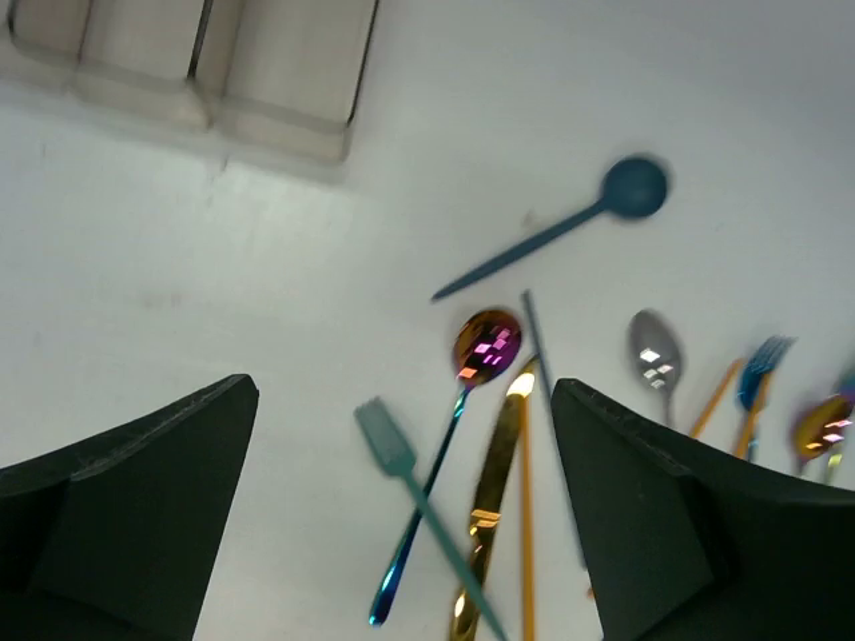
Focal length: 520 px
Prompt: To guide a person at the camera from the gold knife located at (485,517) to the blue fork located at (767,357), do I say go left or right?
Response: right

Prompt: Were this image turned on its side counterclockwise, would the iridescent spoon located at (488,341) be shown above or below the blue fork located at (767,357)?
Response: below

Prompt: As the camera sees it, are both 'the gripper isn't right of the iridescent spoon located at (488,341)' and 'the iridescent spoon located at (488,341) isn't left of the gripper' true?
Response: yes

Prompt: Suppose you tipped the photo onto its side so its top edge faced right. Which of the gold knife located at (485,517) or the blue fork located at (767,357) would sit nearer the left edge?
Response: the gold knife

